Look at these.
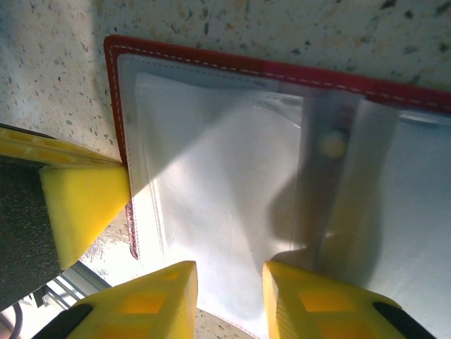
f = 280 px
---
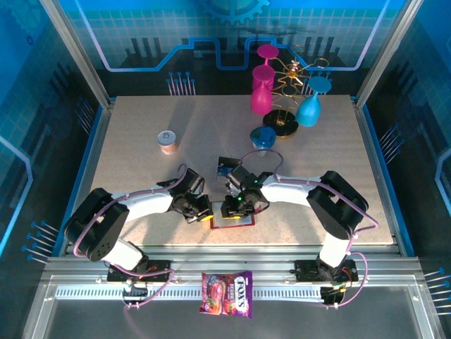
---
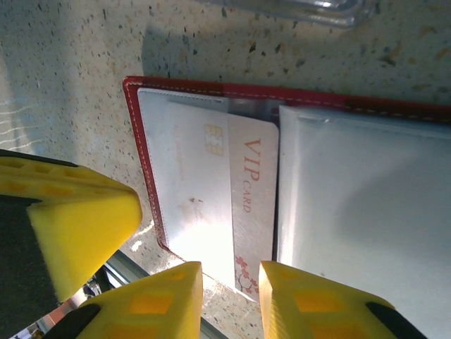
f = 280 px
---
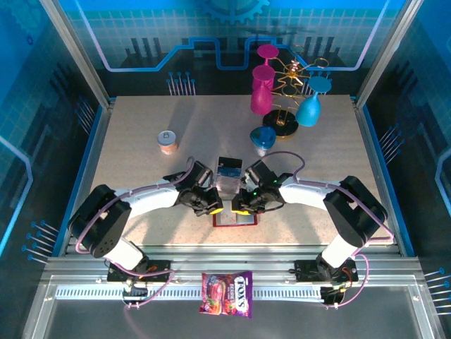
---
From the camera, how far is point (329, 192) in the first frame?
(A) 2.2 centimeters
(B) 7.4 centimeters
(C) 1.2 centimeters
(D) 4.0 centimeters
(B)
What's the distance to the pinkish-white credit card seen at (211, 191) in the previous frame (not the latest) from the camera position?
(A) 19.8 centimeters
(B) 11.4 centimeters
(B)
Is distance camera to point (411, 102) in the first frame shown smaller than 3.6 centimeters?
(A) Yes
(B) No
(B)
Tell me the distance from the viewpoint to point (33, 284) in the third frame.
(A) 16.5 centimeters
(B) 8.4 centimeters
(B)
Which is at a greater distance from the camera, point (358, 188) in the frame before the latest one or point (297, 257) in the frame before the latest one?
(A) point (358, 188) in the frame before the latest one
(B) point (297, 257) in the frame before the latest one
(B)
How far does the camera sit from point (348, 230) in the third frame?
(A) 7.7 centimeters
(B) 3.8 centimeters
(A)
